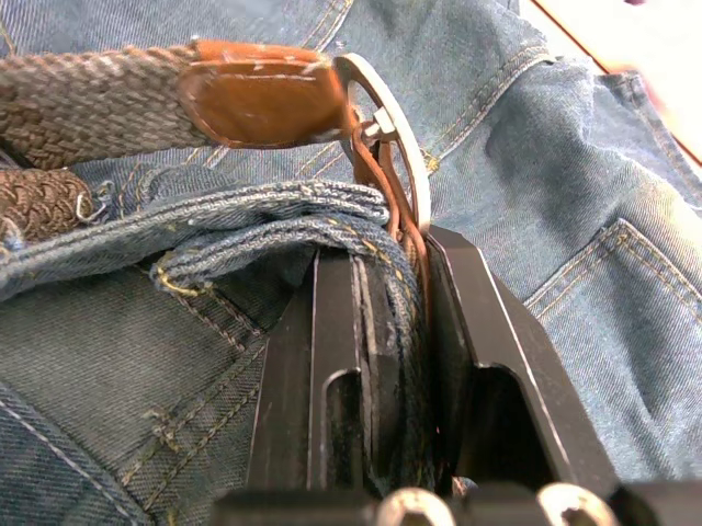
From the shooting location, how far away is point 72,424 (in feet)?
0.276

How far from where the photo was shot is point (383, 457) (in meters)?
0.064

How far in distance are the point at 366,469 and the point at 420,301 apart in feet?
0.091

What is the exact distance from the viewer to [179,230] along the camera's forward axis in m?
0.077

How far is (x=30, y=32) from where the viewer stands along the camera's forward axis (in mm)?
142

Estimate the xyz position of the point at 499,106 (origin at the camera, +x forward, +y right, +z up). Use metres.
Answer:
(0.215, 0.075, 0.076)

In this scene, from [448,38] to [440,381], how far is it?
21.9cm

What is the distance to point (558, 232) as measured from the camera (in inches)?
7.18

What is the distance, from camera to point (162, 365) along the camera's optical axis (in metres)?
0.094

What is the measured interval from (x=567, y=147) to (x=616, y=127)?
15.3 cm

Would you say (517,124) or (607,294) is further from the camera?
(517,124)

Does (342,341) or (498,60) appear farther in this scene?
(498,60)

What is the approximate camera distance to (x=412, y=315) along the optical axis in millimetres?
71

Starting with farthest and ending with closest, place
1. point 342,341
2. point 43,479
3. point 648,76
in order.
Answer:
point 648,76 → point 43,479 → point 342,341

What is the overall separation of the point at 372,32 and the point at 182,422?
212 mm

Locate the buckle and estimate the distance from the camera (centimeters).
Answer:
(384, 122), 8.6 centimeters

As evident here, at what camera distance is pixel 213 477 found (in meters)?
0.088

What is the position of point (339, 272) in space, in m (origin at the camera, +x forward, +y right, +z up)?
(0.070, -0.002, -0.002)
